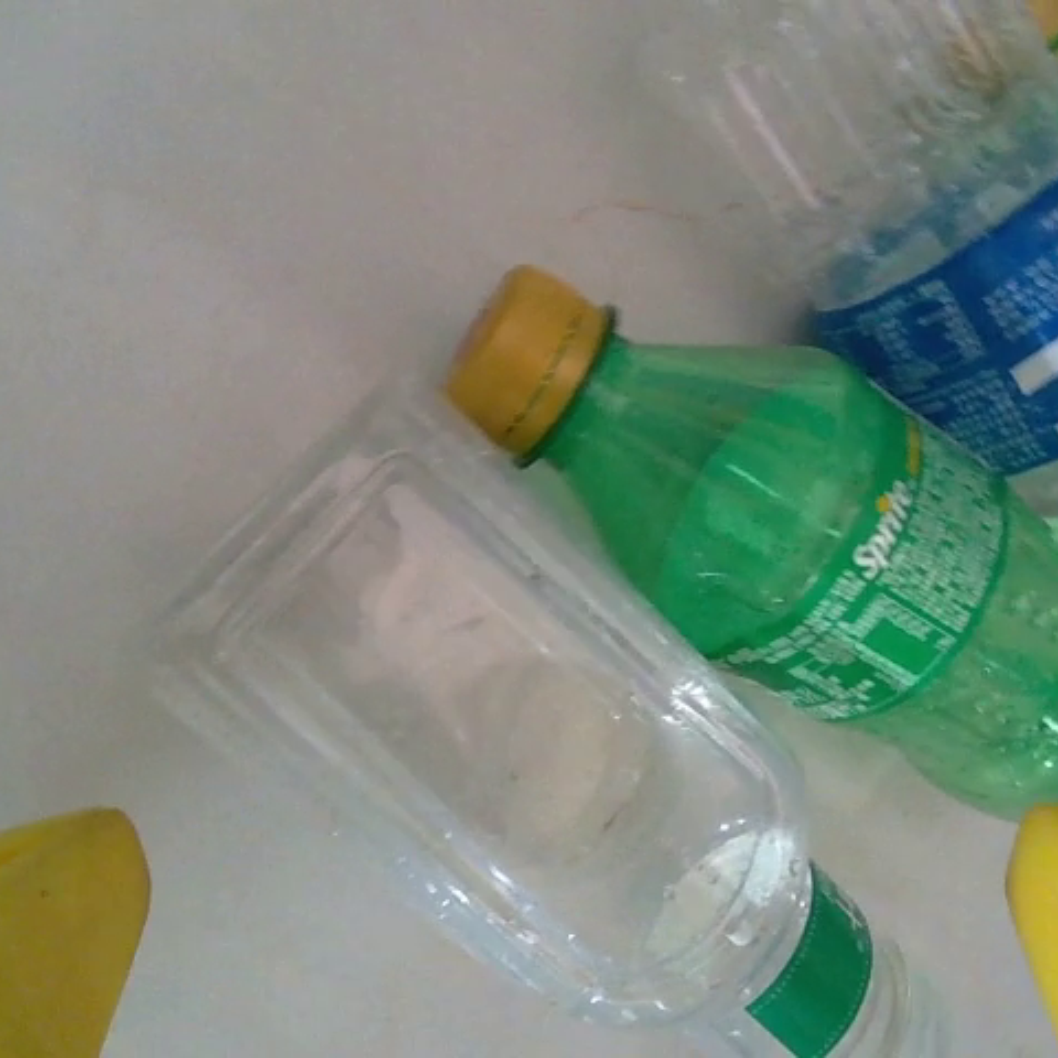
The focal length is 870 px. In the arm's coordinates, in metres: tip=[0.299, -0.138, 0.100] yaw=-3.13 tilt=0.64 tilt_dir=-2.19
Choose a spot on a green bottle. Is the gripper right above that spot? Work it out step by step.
Green bottle: pixel (818, 541)
Spot straight below the gripper: (485, 787)
Gap right in the picture ≈ 0.053 m
Gap up in the picture ≈ 0.034 m
Picture right, in the arm's axes = (cos(yaw), sin(yaw)) = (cos(-3.13), sin(-3.13)) = (-1.000, -0.012)
Picture up, in the arm's axes = (-sin(yaw), cos(yaw)) = (0.012, -1.000)
Move = gap right × picture right + gap up × picture up = 0.053 × (-1.000, -0.012) + 0.034 × (0.012, -1.000) = (-0.053, -0.035) m
Target = tip + move = (0.299, -0.138) + (-0.053, -0.035) = (0.246, -0.173) m
Distance to move = √((-0.053)² + (-0.035)²) = 0.064 m
Lined up (within 0.02 m)? 0.064 ≥ 0.02, so no
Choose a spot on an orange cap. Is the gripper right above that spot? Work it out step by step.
Orange cap: pixel (525, 353)
Spot straight below the gripper: (485, 787)
Gap right in the picture ≈ 0.012 m
Gap up in the picture ≈ 0.065 m
Picture right, in the arm's axes = (cos(yaw), sin(yaw)) = (cos(-3.13), sin(-3.13)) = (-1.000, -0.012)
Picture up, in the arm's axes = (-sin(yaw), cos(yaw)) = (0.012, -1.000)
Move = gap right × picture right + gap up × picture up = 0.012 × (-1.000, -0.012) + 0.065 × (0.012, -1.000) = (-0.011, -0.065) m
Target = tip + move = (0.299, -0.138) + (-0.011, -0.065) = (0.288, -0.203) m
Distance to move = √((-0.011)² + (-0.065)²) = 0.066 m
Lined up (within 0.02 m)? 0.066 ≥ 0.02, so no
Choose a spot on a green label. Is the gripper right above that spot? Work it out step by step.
Green label: pixel (893, 607)
Spot straight below the gripper: (485, 787)
Gap right in the picture ≈ 0.067 m
Gap up in the picture ≈ 0.023 m
Picture right, in the arm's axes = (cos(yaw), sin(yaw)) = (cos(-3.13), sin(-3.13)) = (-1.000, -0.012)
Picture up, in the arm's axes = (-sin(yaw), cos(yaw)) = (0.012, -1.000)
Move = gap right × picture right + gap up × picture up = 0.067 × (-1.000, -0.012) + 0.023 × (0.012, -1.000) = (-0.067, -0.024) m
Target = tip + move = (0.299, -0.138) + (-0.067, -0.024) = (0.232, -0.162) m
Distance to move = √((-0.067)² + (-0.024)²) = 0.071 m
Lined up (within 0.02 m)? 0.071 ≥ 0.02, so no
